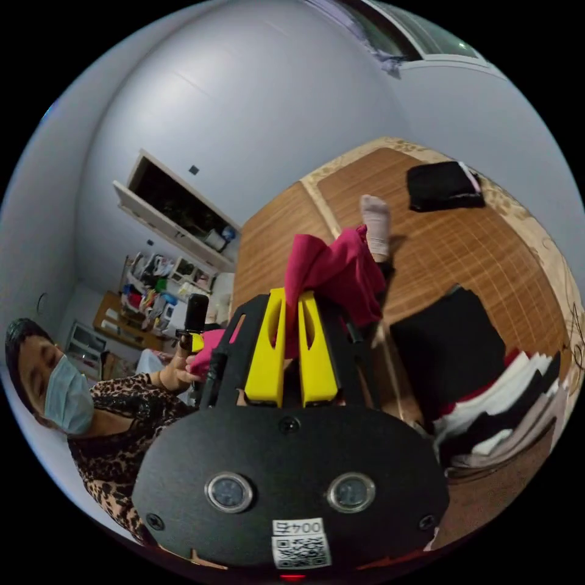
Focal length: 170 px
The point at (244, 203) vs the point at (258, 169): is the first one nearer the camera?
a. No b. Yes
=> a.
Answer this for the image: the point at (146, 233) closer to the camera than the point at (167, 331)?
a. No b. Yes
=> b.
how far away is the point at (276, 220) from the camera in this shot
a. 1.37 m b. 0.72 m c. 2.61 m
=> a.
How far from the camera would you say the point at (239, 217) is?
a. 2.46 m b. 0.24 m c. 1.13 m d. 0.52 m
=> a.
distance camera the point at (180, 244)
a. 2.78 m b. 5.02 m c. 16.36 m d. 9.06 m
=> a.
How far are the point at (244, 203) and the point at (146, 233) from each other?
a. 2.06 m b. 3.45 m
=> a.
